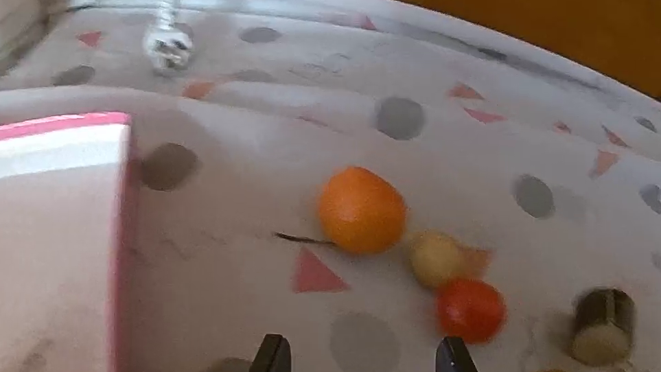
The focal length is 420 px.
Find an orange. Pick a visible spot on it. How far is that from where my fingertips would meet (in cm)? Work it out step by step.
Where the fingertips would meet: pixel (360, 343), depth ≈ 13.1 cm
Orange: pixel (363, 212), depth ≈ 17.5 cm
Ahead = object depth - fingertip depth = 17.5 - 13.1 = 4.4 cm
Right of the fingertips ≈ 0.1 cm
Down from the fingertips ≈ -4.4 cm
Distance = √(ahead² + right² + down²) = √(4.4² + 0.1² + (-4.4)²) = 6.2 cm
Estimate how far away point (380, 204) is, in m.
0.177
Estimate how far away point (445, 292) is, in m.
0.176
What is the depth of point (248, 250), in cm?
18.1
